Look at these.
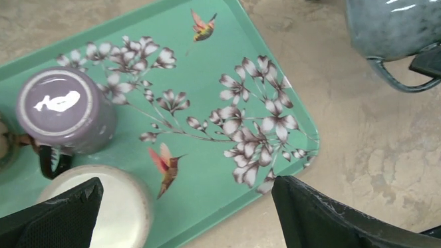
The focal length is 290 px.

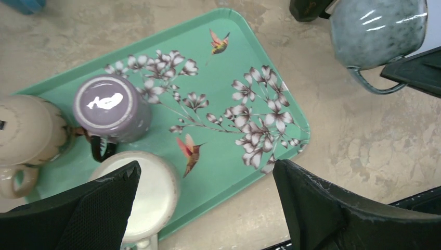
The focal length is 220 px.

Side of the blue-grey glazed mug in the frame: right.
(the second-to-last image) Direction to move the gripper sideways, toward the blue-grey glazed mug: right.
